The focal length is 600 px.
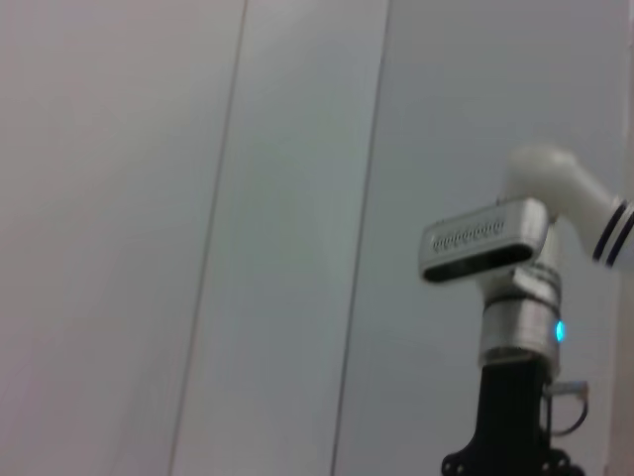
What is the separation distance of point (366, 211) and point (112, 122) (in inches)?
21.14

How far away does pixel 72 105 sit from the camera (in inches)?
20.03

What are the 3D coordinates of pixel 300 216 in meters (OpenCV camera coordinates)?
(-0.013, -0.033, 0.826)

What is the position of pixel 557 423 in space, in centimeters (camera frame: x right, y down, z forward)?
(33.7, 25.0, 83.2)

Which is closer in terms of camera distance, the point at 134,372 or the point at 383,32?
the point at 134,372

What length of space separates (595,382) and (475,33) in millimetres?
569

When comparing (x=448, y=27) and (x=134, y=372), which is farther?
(x=448, y=27)

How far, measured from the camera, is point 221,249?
68.0cm

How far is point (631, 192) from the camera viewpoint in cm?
85.2

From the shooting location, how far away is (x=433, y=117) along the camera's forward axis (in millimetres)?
993

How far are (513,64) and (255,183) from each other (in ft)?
1.613

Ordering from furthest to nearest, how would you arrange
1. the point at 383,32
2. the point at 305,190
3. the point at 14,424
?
the point at 383,32, the point at 305,190, the point at 14,424

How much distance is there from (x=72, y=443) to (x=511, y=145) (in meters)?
0.731

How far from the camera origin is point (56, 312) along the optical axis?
49.8 cm

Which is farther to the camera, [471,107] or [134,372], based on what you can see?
[471,107]

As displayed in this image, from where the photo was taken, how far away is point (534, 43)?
0.950 m

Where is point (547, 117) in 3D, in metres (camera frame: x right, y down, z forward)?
(0.358, -0.186, 0.919)

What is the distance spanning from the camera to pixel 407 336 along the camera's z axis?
0.939 metres

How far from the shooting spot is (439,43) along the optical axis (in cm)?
101.4

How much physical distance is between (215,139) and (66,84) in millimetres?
192

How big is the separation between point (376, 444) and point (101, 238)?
22.78 inches

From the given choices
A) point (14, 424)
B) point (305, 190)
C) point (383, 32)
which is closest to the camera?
point (14, 424)

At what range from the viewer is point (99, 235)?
533 mm
